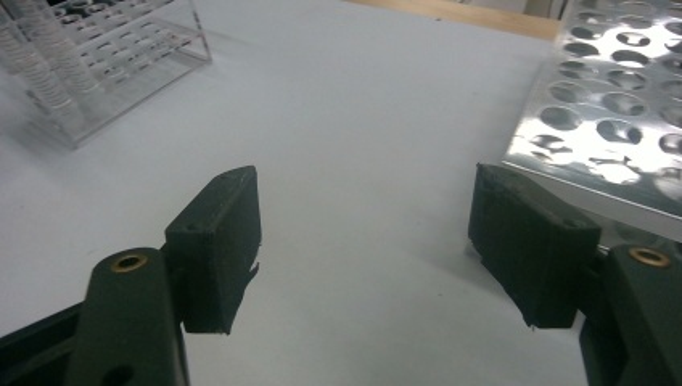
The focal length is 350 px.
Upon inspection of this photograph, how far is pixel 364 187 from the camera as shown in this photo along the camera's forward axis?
23.7 cm

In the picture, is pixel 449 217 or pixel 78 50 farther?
pixel 78 50

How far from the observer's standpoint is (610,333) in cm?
6.2

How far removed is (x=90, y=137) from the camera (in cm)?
29.1

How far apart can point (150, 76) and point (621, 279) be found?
38.6 cm

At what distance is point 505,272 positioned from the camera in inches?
3.42

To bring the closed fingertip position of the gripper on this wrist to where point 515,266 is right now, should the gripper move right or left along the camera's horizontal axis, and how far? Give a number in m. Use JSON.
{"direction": "right", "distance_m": 0.033}

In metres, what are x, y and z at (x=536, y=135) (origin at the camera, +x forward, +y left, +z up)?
(0.154, -0.087, 0.025)

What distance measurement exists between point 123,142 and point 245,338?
20.4 cm

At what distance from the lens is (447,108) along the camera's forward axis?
0.29m

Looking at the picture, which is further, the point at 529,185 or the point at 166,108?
the point at 166,108

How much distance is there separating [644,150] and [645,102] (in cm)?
3.7

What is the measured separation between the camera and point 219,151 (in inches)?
10.64

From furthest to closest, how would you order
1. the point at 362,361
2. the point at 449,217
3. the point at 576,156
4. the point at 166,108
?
the point at 166,108 > the point at 449,217 > the point at 362,361 > the point at 576,156

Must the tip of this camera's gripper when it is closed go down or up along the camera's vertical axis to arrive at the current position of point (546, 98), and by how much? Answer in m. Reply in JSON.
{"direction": "up", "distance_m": 0.053}

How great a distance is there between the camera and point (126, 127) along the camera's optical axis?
29.7 cm

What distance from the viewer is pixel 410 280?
191 millimetres

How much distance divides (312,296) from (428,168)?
4.72 inches

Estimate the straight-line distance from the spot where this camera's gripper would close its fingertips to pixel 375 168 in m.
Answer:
0.14

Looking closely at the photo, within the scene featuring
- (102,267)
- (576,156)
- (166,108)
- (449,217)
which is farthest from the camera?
(166,108)

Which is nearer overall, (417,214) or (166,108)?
(417,214)

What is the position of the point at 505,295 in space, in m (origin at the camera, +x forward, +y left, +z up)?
(0.182, -0.086, -0.053)

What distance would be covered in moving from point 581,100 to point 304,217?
16.2cm

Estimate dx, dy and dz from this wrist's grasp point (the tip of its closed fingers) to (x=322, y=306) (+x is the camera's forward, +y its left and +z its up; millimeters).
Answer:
(73, 18, -54)

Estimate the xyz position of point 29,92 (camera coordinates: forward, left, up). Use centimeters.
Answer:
(24.6, 22.0, 7.1)

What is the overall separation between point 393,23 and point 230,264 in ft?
1.26

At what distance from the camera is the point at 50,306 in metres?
0.20
